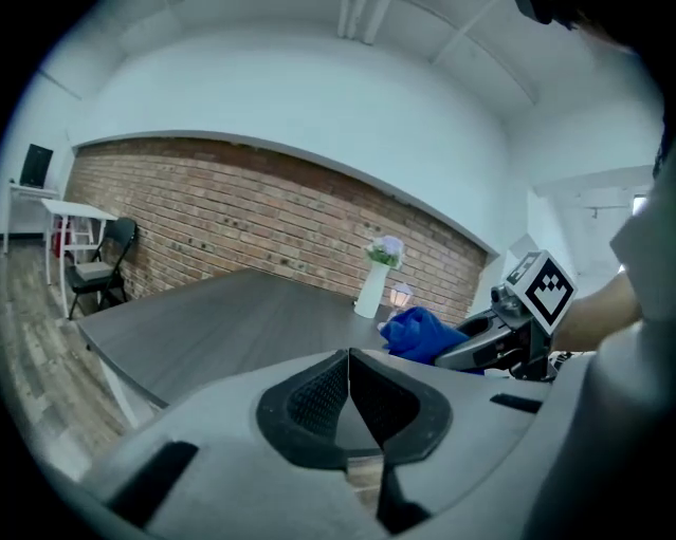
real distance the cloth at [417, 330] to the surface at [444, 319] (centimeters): 118.4
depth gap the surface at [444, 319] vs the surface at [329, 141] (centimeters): 35.5
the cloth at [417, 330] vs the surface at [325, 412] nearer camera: surface at [325, 412]
